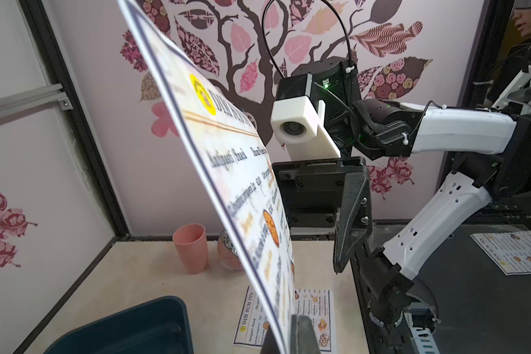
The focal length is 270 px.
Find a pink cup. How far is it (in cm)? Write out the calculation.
Pixel: (190, 240)
Endpoints: (187, 225), (195, 273)
Size in the image = sqrt((195 - 187)**2 + (273 - 225)**2) = 49 px
Actual size ~ 12.2 cm
Depth = focal length * actual size / size in the image = 270 * 12.2 / 49 = 67.2 cm
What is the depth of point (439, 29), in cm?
62.4
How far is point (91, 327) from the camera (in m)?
0.52
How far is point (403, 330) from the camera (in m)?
0.54
